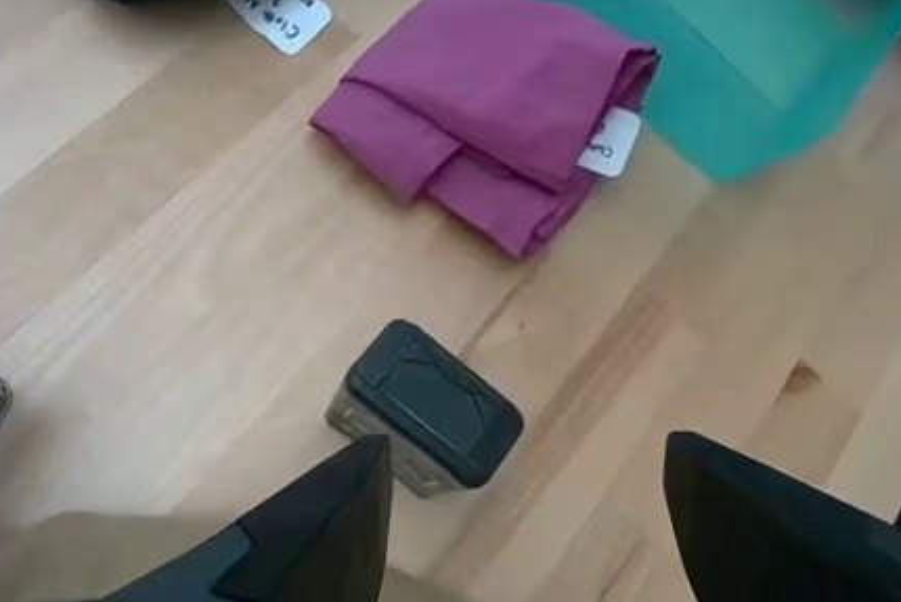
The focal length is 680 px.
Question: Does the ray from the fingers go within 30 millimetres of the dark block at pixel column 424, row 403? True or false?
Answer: False.

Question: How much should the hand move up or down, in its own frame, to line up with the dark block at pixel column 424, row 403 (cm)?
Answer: 3.6 centimetres down.

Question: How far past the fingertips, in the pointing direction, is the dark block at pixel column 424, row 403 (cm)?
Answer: 10.4 centimetres.

